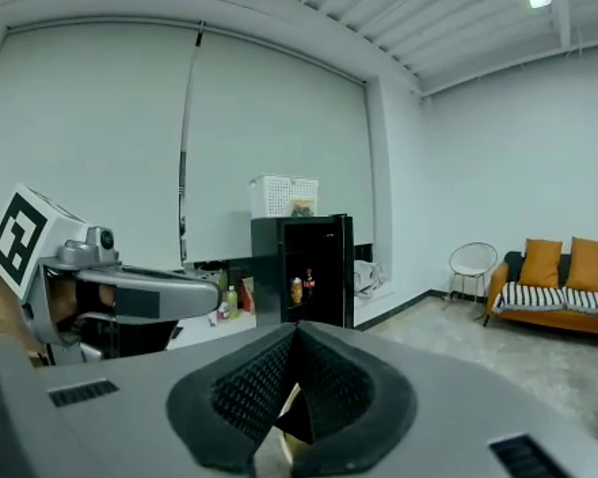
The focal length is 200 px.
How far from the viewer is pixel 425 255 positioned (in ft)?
7.583

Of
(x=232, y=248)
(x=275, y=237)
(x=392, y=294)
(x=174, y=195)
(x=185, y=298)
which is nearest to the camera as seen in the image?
(x=185, y=298)

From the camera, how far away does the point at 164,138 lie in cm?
107.3

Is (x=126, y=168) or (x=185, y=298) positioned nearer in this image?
(x=185, y=298)

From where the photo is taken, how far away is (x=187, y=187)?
117.5 centimetres

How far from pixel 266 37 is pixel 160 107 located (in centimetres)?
112.5

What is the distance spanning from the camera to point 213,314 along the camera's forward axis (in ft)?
3.973

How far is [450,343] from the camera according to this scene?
4.586 ft

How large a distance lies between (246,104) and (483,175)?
8.609 feet

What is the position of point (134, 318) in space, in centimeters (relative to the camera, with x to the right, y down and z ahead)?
(-12.0, 6.2, 12.4)

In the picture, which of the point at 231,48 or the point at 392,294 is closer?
the point at 231,48

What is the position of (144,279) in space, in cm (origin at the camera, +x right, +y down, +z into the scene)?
(-11.6, 3.3, 13.3)

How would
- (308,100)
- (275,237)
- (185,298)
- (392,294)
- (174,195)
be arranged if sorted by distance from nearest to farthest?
(185,298)
(275,237)
(174,195)
(308,100)
(392,294)

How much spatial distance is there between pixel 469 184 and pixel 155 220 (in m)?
3.104

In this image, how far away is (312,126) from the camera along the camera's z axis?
1612 millimetres

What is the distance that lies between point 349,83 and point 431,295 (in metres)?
2.805

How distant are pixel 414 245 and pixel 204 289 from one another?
2431 millimetres

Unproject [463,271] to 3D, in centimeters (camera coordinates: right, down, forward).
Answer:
(178.1, 39.3, 188.9)

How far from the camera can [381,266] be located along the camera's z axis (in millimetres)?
1851

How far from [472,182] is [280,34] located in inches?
102.32

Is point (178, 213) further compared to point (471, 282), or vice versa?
point (471, 282)

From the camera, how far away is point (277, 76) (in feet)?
4.633

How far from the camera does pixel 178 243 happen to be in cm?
118.4
